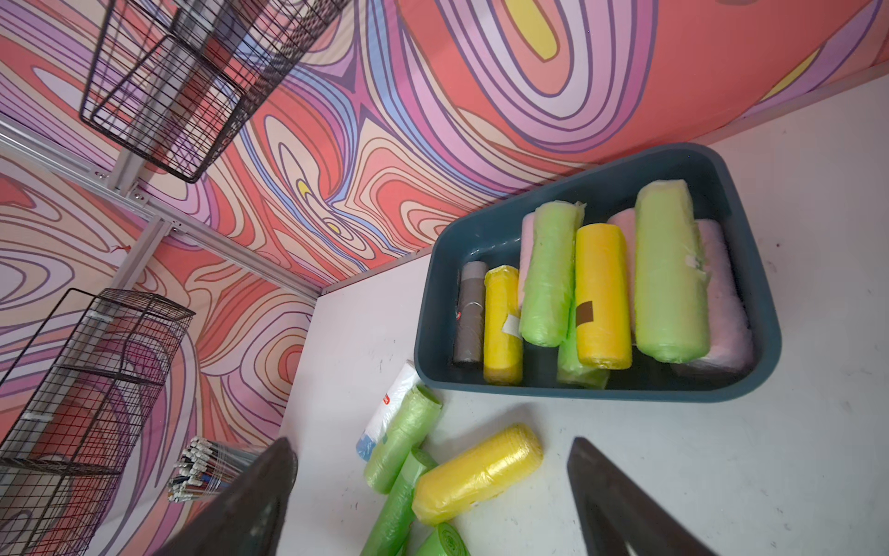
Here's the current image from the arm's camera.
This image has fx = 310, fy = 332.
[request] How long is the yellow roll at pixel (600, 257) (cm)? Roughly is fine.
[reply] ~14 centimeters
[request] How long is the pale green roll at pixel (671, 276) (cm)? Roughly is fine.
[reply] ~15 centimeters
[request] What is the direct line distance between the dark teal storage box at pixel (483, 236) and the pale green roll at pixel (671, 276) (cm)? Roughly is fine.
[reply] ~28 centimeters
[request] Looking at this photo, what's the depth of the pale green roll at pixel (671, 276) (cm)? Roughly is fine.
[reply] ~26 centimeters
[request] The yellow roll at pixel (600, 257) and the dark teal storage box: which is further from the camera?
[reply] the dark teal storage box
